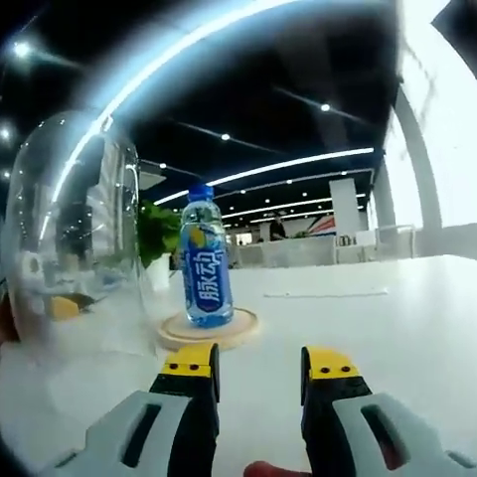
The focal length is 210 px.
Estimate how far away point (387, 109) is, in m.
2.416
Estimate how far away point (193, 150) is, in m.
3.325
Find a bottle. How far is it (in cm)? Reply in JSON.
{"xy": [205, 258], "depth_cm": 27.7}
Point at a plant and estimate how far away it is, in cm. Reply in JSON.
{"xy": [158, 224], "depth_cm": 60.7}
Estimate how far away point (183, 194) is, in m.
4.648
